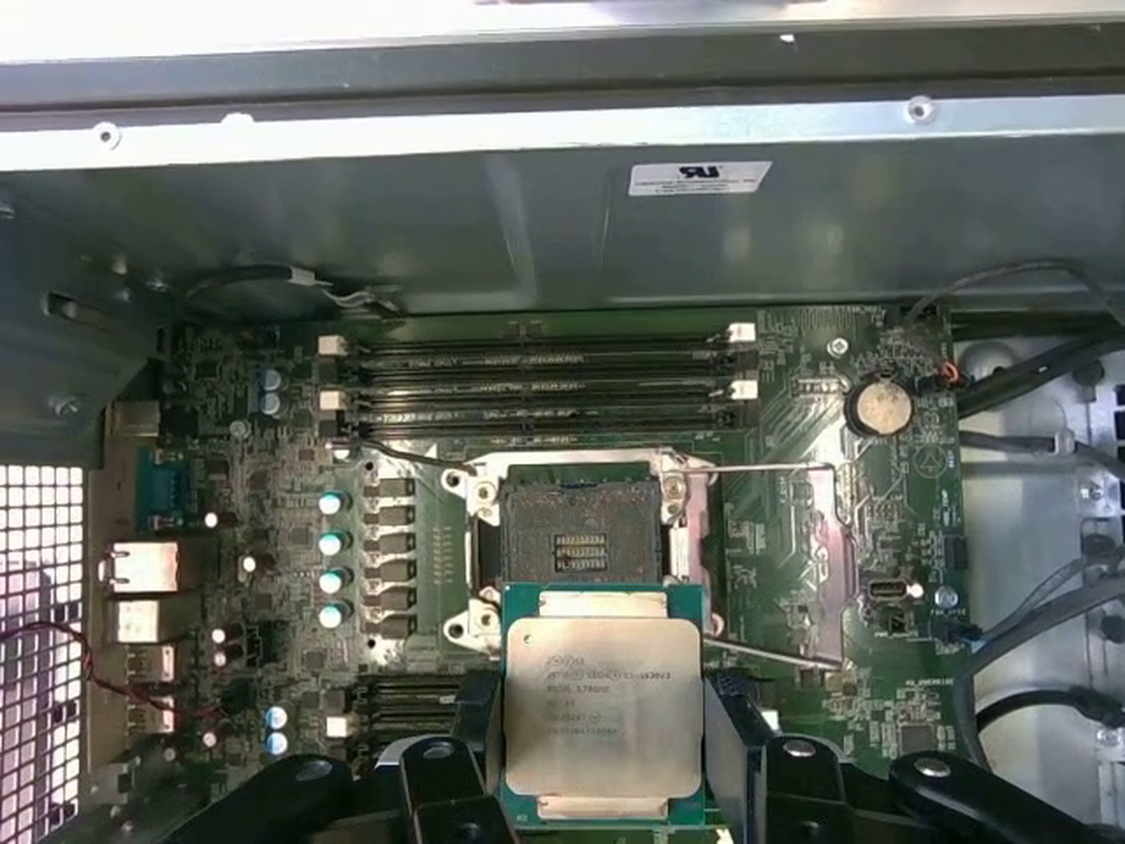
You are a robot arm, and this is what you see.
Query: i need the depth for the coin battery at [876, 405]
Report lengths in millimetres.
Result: approx. 256 millimetres
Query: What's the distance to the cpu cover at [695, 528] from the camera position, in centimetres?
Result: approx. 25.0 centimetres
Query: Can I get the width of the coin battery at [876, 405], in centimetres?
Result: approx. 2.4 centimetres
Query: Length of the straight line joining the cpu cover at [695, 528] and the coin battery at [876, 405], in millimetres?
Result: approx. 81 millimetres
